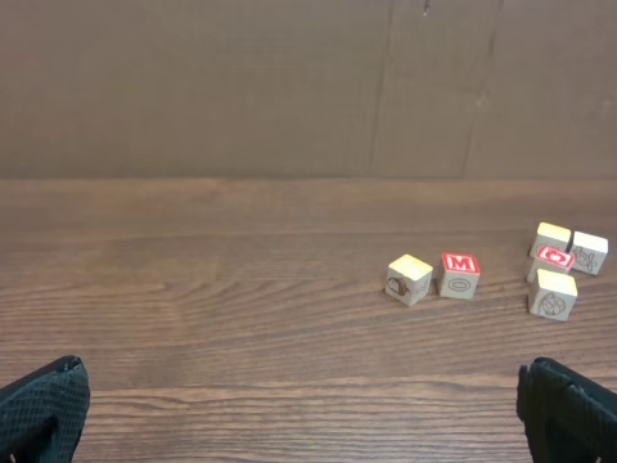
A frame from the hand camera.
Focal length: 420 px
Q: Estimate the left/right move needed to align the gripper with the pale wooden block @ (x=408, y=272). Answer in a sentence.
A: The left-right offset of the pale wooden block @ (x=408, y=272) with respect to the end effector is 9.6 centimeters right.
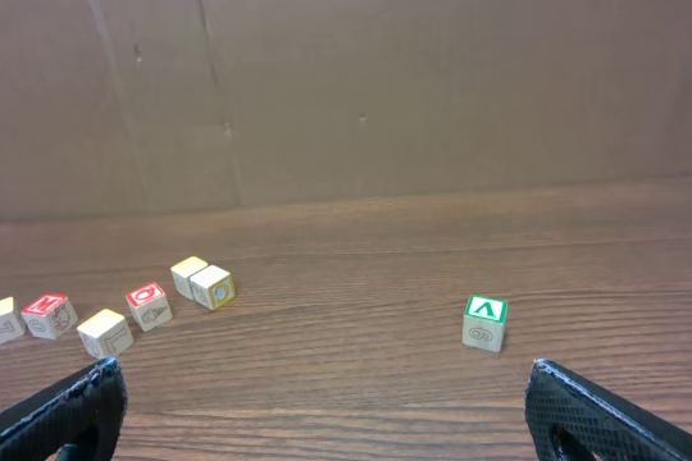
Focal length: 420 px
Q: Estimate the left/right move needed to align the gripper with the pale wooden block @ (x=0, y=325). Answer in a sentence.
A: The left-right offset of the pale wooden block @ (x=0, y=325) with respect to the end effector is 31.1 centimeters left.
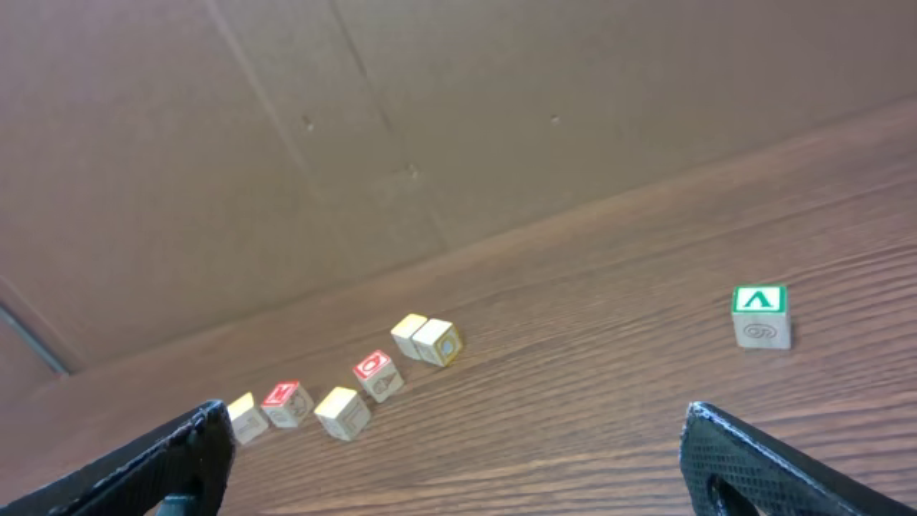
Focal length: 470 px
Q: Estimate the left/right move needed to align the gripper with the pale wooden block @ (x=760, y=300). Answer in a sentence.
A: The left-right offset of the pale wooden block @ (x=760, y=300) with respect to the end effector is 19.7 centimeters right.
